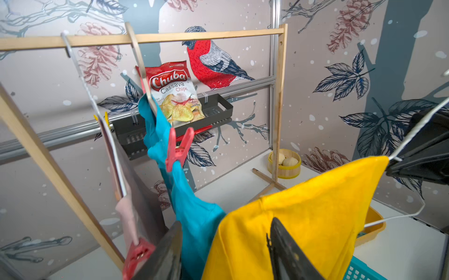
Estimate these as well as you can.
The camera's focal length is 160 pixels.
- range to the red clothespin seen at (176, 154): 0.166 metres
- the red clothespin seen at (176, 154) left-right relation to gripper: left
